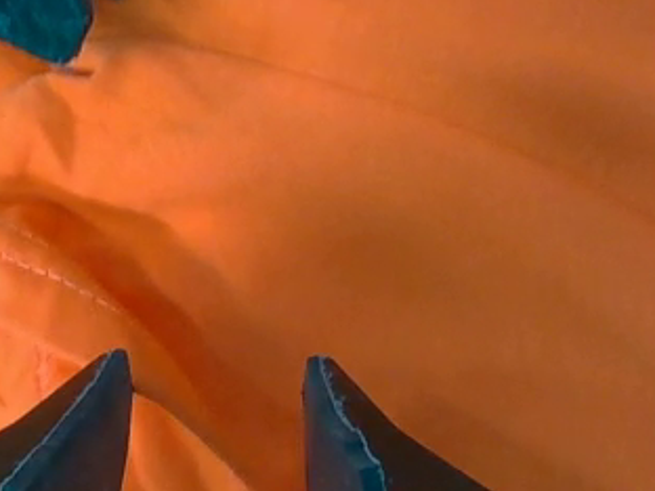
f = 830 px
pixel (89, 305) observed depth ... 160 mm
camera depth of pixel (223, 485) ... 169 mm
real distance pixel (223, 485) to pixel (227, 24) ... 95 mm
